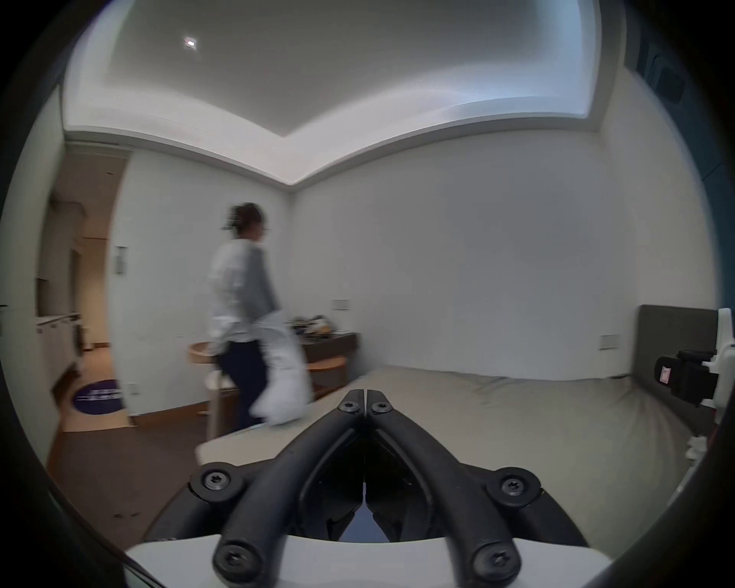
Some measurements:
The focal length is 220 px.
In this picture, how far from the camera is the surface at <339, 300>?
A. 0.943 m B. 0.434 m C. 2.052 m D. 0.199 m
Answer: C. 2.052 m
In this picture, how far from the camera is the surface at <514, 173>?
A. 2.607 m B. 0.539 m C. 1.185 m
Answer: C. 1.185 m
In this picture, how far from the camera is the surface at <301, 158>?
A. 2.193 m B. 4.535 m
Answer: A. 2.193 m
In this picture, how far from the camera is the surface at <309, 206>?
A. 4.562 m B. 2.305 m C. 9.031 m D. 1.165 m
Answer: B. 2.305 m
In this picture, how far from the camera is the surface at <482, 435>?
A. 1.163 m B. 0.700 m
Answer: B. 0.700 m
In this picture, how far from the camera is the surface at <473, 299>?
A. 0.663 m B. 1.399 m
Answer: B. 1.399 m
